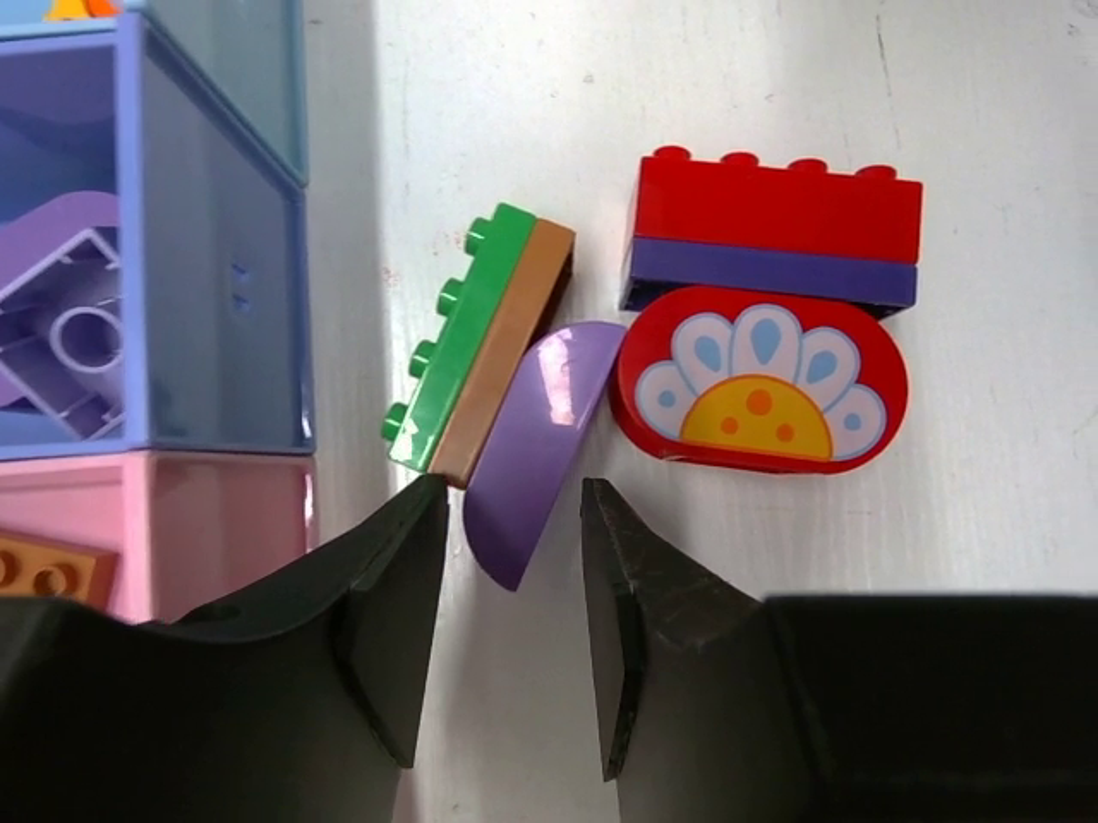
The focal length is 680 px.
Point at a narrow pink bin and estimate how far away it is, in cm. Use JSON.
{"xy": [196, 523], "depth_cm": 11.9}
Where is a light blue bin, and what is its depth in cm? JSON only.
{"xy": [242, 42], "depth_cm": 15.1}
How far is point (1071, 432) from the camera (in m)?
0.174
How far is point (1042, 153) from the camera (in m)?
0.179
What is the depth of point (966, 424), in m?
0.175
